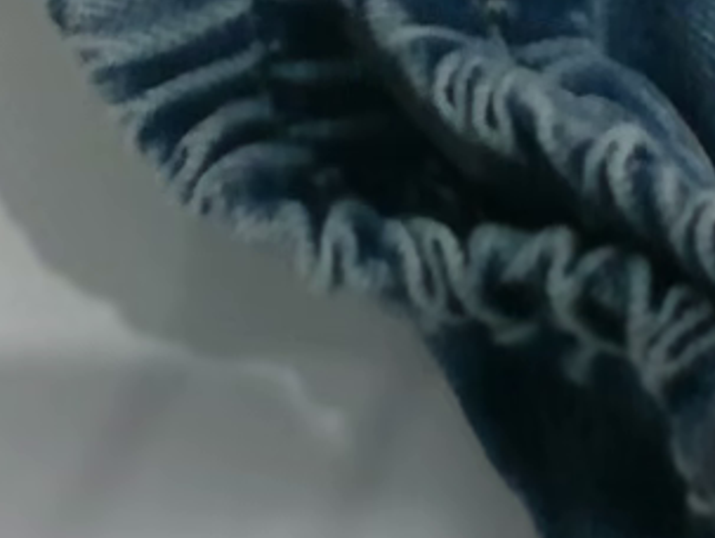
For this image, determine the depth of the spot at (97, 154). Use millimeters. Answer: 161 millimeters
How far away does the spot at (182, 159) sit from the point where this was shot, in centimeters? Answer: 14.0 centimeters
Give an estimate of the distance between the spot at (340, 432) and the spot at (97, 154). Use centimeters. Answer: 4.2 centimeters
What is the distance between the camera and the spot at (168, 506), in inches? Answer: 6.1 inches
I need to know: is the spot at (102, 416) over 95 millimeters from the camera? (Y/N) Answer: Y
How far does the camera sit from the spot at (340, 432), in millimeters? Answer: 166 millimeters
